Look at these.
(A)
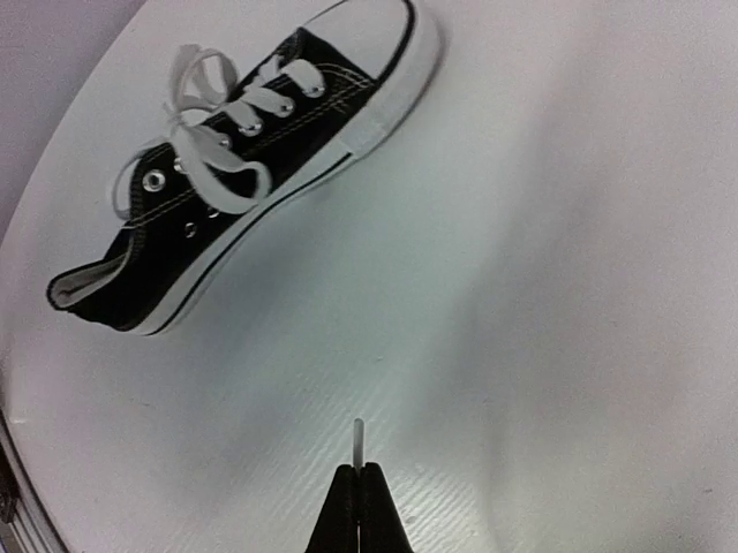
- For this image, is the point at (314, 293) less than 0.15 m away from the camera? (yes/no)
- No.
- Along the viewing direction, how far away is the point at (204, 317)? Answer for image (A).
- 0.214 m.
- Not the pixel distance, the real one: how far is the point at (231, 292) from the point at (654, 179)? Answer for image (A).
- 0.225 m.
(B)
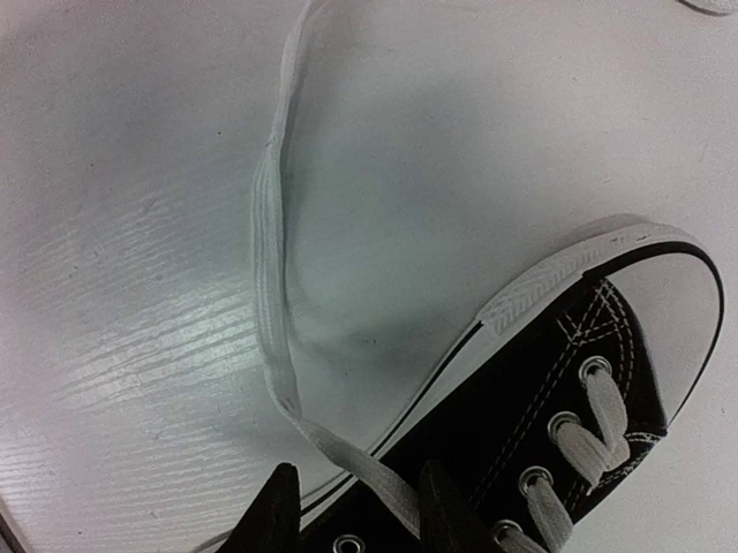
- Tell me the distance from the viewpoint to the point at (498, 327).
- 0.108 m.
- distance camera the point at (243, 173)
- 0.116 m.
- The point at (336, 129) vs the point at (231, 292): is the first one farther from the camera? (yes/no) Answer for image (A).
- No.
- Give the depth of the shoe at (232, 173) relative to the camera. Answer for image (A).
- 0.146 m.
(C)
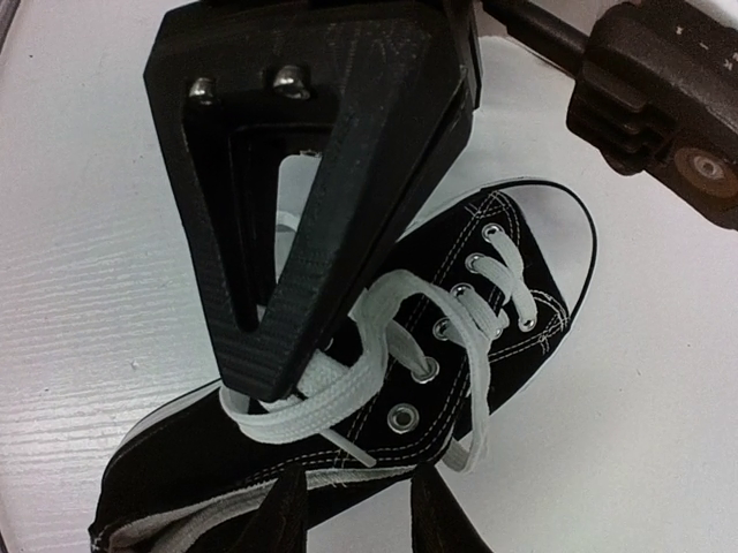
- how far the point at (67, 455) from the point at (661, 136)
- 0.218 m.
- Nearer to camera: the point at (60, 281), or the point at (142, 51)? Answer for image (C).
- The point at (60, 281).
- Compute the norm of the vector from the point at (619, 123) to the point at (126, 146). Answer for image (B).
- 0.186 m.
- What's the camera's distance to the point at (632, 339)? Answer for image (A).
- 0.141 m.
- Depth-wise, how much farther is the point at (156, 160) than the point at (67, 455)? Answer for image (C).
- 0.040 m.
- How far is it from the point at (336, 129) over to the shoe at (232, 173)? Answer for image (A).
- 0.054 m.
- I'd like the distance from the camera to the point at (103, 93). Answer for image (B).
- 0.107 m.
